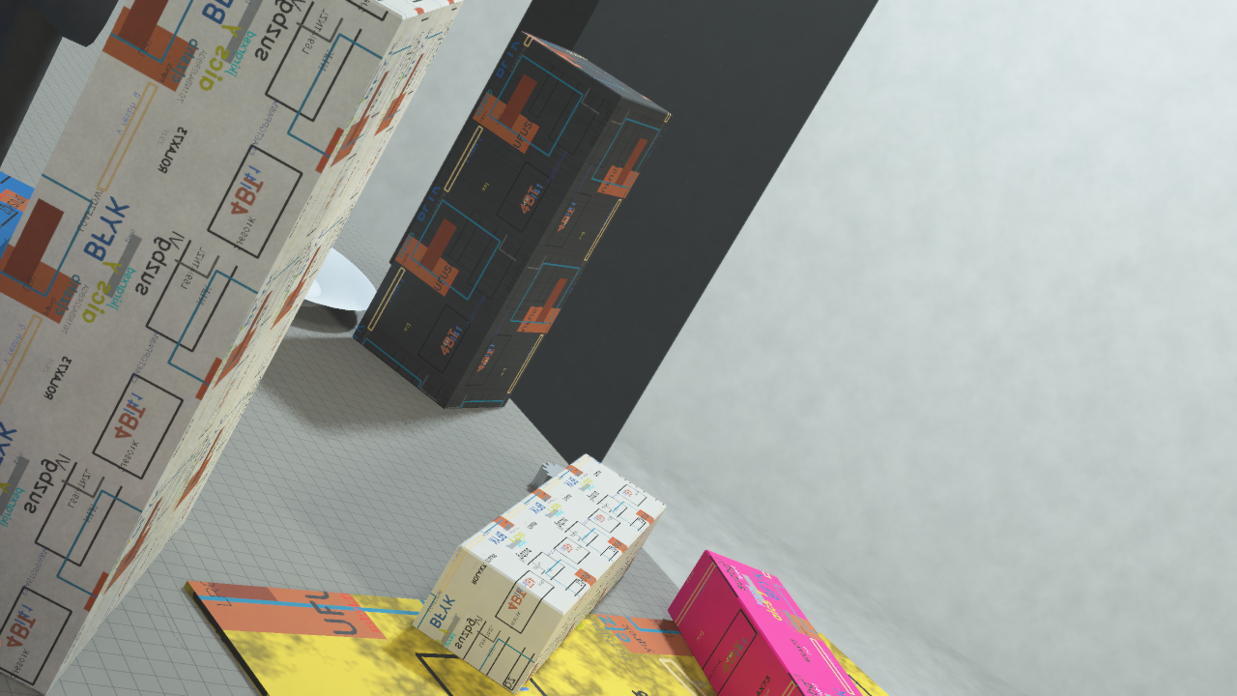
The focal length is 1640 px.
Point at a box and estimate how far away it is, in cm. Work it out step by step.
Position in the image: (510, 225)
Edge pixels: (415, 386), (599, 68)
Size in pixels = sqrt((599 - 415)^2 + (386 - 68)^2) = 367 px
Physical size: about 20.1 cm
Distance from the camera = focal length * physical size / size in pixels = 1640 * 20.1 / 367 = 89.8 cm
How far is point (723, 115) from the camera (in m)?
2.098
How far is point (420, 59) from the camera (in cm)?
53.3
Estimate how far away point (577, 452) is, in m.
2.263
